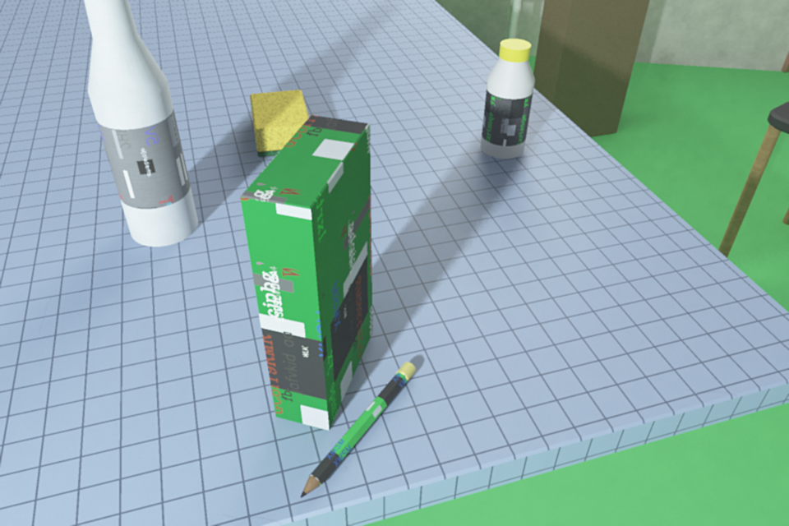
Between the bottle at (508,101) and the box at (313,265), the one that lies farther from the camera is the bottle.
Between the surface at (45,233) and the surface at (303,177), the one that lies farther from the camera is the surface at (45,233).
Between the sponge at (276,119) and the pencil at (358,428), the one that lies farther from the camera is the sponge.
Between the surface at (610,65) and the surface at (175,131), the one that lies farther from the camera is the surface at (610,65).
Between the surface at (558,53) and the surface at (788,463), the one that lies farther from the camera is the surface at (558,53).
Looking through the camera, the surface at (611,269) is about 56 centimetres away.
